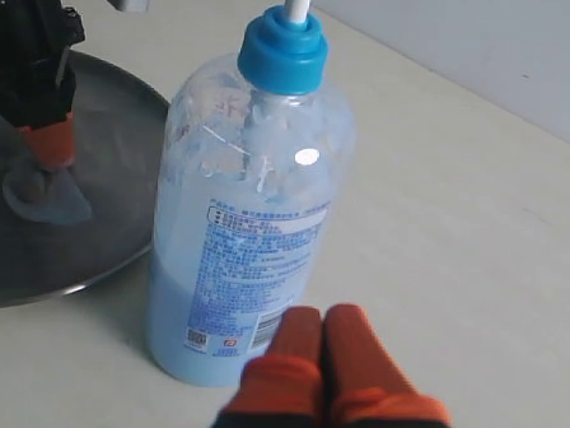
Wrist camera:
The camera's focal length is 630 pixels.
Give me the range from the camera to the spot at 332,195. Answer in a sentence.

Relative to the camera, the spot at 332,195 sits at a depth of 27.9 cm.

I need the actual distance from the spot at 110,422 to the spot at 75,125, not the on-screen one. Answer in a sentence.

The direct distance between the spot at 110,422 and the spot at 75,125 works out to 24.1 cm.

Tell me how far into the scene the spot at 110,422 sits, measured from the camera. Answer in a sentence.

Relative to the camera, the spot at 110,422 sits at a depth of 34.7 cm.

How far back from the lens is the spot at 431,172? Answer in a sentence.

From the viewpoint of this photo, the spot at 431,172 is 54.6 cm away.

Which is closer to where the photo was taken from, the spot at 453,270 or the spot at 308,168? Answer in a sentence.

The nearer to the camera, of the spot at 453,270 and the spot at 308,168, is the spot at 308,168.

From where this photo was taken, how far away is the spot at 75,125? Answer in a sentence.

From where the picture was taken, the spot at 75,125 is about 49.3 cm away.

